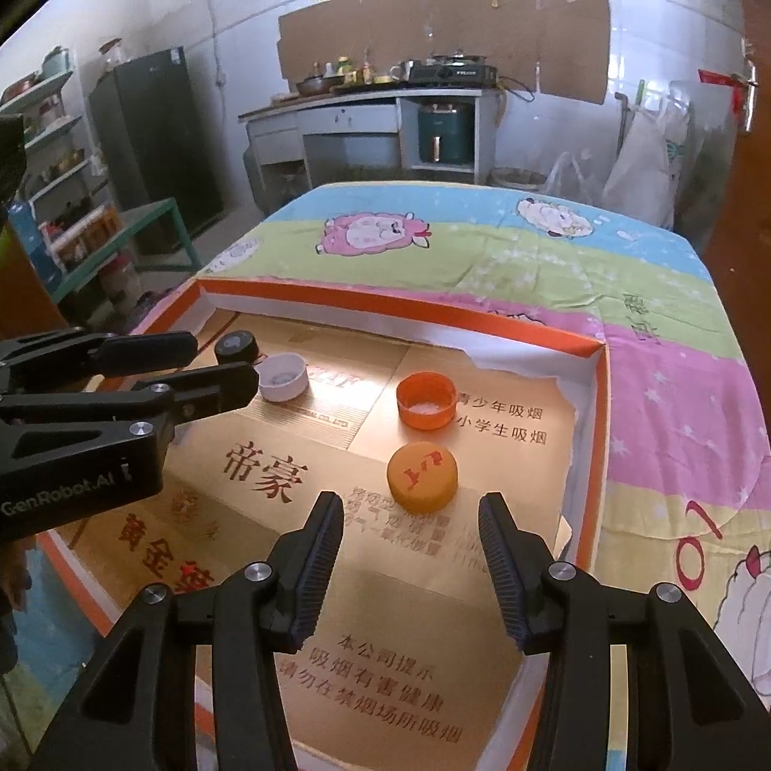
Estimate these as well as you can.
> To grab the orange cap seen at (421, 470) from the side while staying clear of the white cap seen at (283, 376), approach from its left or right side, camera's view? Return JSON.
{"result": "right"}
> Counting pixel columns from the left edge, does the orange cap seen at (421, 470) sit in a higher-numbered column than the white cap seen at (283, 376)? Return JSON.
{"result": "yes"}
